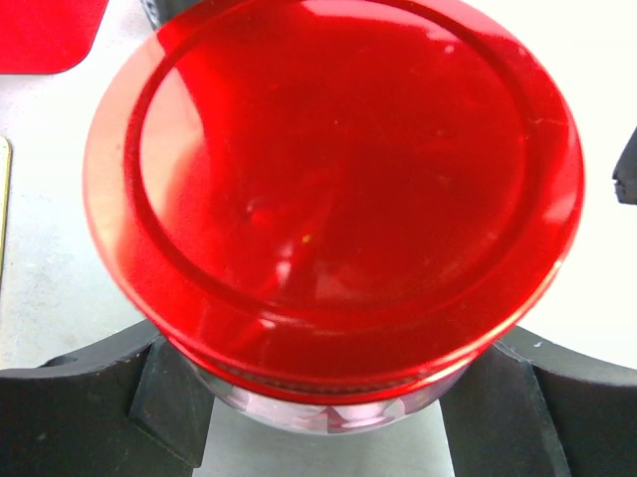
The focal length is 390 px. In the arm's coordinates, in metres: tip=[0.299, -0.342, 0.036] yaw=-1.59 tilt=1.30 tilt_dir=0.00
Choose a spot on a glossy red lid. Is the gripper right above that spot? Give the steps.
Glossy red lid: pixel (328, 190)
Going straight down, the gripper lands at: (326, 289)
Gap right in the picture: about 0.006 m
Gap up in the picture: about -0.018 m (as if seen from straight overhead; perspective puts the point's pixel above the landing spot)
Picture right, in the arm's axes = (cos(yaw), sin(yaw)) = (cos(-1.59), sin(-1.59)) = (-0.019, -1.000)
Picture up, in the arm's axes = (-sin(yaw), cos(yaw)) = (1.000, -0.019)
Move = gap right * picture right + gap up * picture up = 0.006 * (-0.019, -1.000) + (-0.018) * (1.000, -0.019) = (-0.018, -0.006) m
Target = tip + move = (0.299, -0.342) + (-0.018, -0.006) = (0.281, -0.348) m
Distance to move = sqrt((-0.018)^2 + (-0.006)^2) = 0.019 m
Lined up (within 0.02 m)? 0.019 < 0.02, so yes
